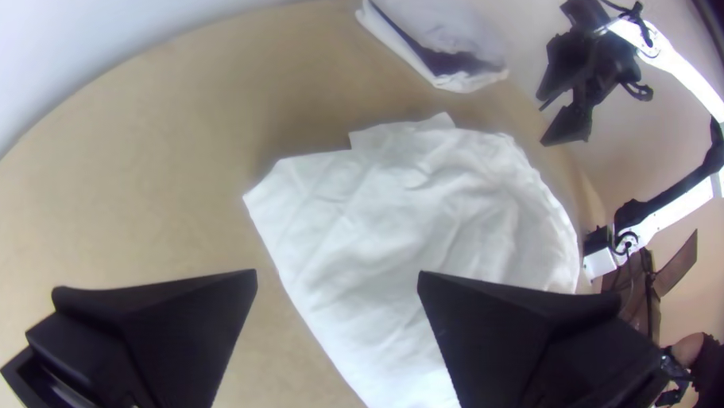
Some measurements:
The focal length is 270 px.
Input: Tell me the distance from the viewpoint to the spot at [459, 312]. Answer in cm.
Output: The depth is 7.8 cm.
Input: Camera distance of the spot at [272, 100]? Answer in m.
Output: 0.252 m.
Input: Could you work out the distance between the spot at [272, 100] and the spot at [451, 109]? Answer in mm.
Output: approx 242 mm
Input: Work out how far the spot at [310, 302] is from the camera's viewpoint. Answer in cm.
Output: 17.1 cm or so.
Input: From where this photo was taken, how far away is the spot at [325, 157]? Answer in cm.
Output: I'd estimate 19.6 cm.
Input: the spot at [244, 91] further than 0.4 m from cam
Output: No
